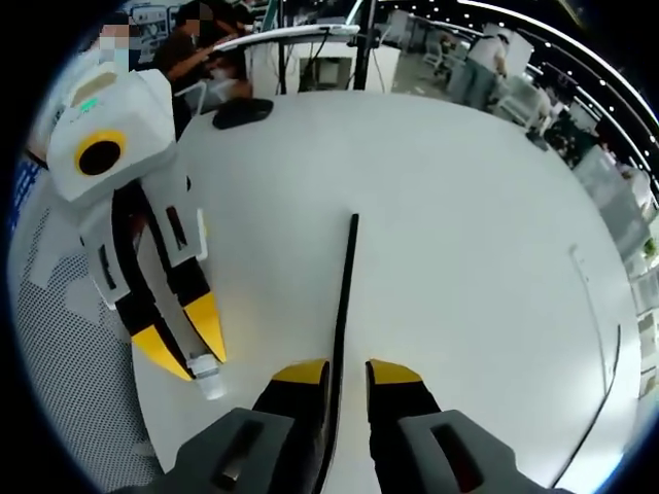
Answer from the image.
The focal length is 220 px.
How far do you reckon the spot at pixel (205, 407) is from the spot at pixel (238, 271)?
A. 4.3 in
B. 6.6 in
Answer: A
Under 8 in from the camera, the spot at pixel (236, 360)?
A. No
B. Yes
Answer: B
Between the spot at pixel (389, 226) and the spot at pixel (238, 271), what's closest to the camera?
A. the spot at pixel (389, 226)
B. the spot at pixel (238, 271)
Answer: B
